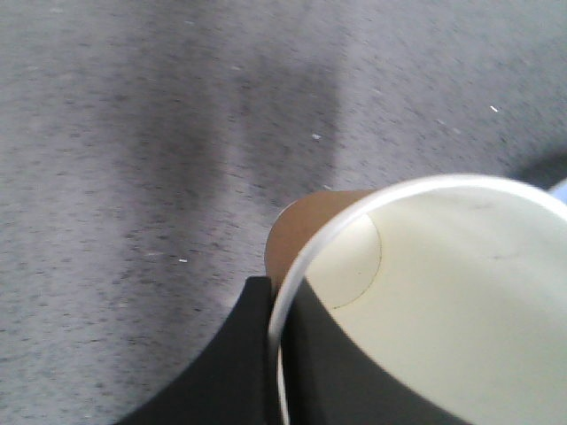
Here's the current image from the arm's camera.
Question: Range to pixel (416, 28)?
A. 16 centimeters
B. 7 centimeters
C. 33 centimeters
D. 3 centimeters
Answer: C.

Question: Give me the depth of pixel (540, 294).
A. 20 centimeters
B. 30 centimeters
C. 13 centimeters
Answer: C.

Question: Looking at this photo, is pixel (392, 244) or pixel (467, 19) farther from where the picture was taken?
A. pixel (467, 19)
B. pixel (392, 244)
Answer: A.

